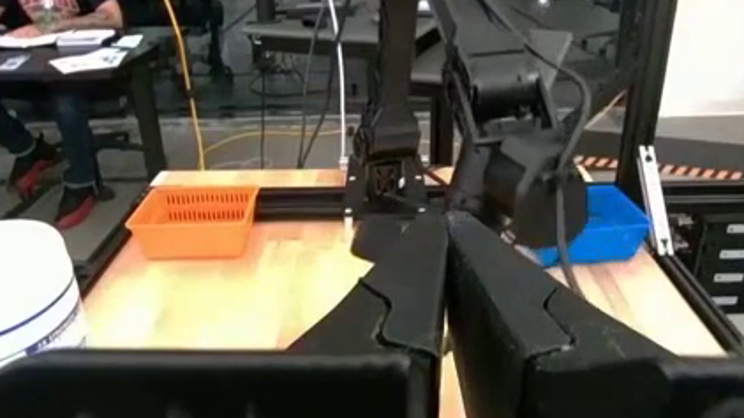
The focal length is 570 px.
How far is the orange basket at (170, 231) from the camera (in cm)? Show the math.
Actual size ≈ 15.8 cm
Edge pixels: (127, 224), (252, 221)
Size in the image = √((252 − 127)² + (224 − 221)²) = 125 px
Distance from the camera = focal length × actual size ÷ size in the image = 570 × 15.8 ÷ 125 = 72.0 cm
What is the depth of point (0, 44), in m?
2.066
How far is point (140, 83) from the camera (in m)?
2.239
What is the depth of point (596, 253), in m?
0.729
